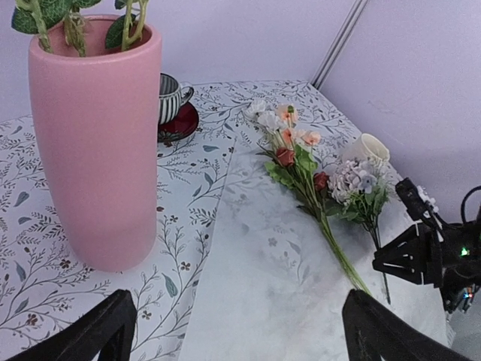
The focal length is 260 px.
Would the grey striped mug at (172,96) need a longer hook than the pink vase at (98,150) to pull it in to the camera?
Yes
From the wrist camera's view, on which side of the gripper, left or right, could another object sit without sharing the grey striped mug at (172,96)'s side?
Right
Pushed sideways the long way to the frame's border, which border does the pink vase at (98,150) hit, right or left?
Right
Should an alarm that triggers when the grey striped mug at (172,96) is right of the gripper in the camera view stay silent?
Yes
